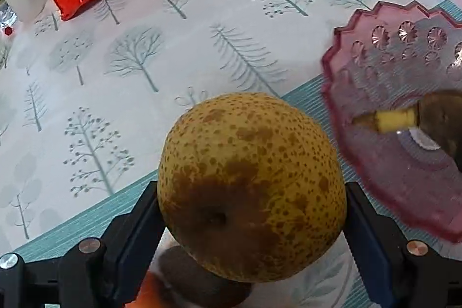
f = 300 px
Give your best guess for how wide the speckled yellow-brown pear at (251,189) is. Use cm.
Looks like 6.1 centimeters.
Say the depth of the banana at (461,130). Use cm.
I'd estimate 10.7 centimeters.
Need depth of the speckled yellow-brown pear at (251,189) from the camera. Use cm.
That's 8.0 centimeters.
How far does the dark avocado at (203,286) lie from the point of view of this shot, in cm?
Roughly 19.1 centimeters from the viewpoint.
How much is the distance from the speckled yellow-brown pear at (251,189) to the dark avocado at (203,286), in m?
Roughly 0.159 meters.
